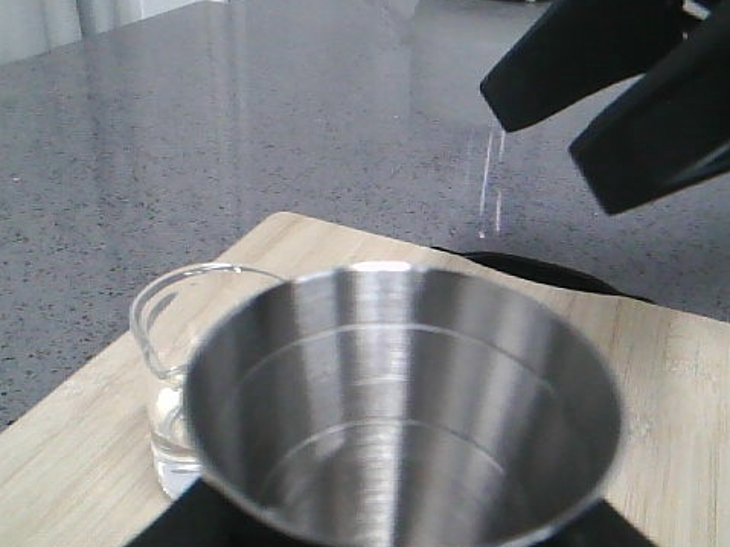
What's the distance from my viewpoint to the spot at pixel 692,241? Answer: 16.8 inches, roughly.
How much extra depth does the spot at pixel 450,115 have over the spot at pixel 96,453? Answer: Looks like 13.3 inches.
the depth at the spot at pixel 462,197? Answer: That's 18.1 inches.
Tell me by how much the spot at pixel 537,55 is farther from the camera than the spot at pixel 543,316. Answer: About 5.8 inches.
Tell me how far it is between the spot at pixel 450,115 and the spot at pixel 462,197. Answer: About 5.8 inches.
